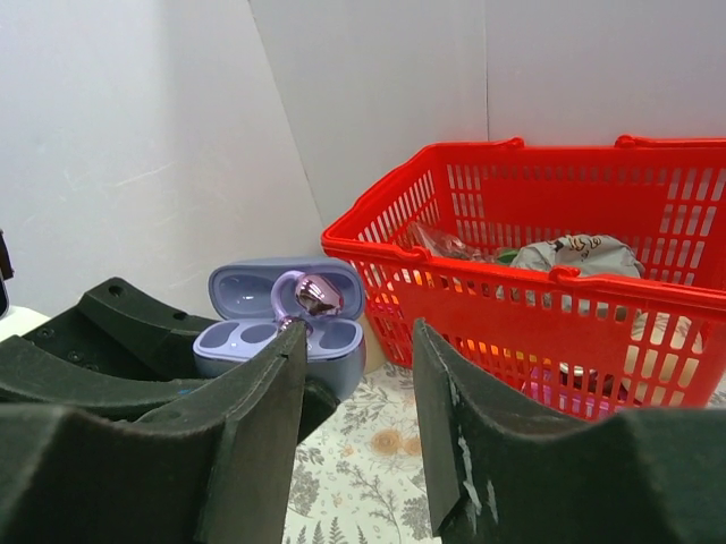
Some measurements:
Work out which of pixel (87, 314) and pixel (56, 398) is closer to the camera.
pixel (56, 398)
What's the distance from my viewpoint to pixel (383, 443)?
57.5cm
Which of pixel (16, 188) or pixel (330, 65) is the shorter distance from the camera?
pixel (16, 188)
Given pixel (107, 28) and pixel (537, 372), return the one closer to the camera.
pixel (537, 372)
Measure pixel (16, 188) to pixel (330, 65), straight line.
51.1cm
